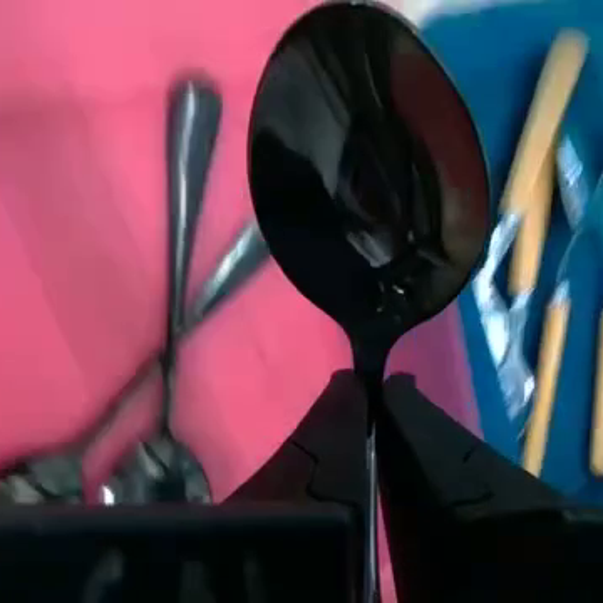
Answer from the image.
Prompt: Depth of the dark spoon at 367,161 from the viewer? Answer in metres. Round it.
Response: About 0.09 m.

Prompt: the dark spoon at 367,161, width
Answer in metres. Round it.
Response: I'd put it at 0.04 m.

